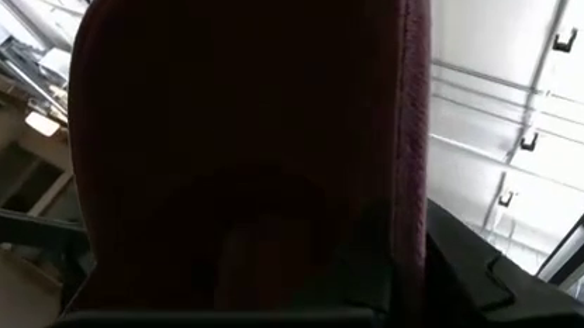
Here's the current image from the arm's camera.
Say the depth of the spot at (469, 113). (Unit: centimetres) Number only.
303

From the camera's point of view, is the spot at (543, 33) more than 400 cm away? Write 1 for yes and 0 for no.
0

the depth at the spot at (28, 38) in centimetres? Number only.
549

quick check: the spot at (262, 71) or the spot at (455, 33) closer to cam?
spot at (262, 71)

I need to know: is the spot at (197, 218) nearer the camera than the spot at (373, 265) is? Write 1 for yes and 0 for no.
0

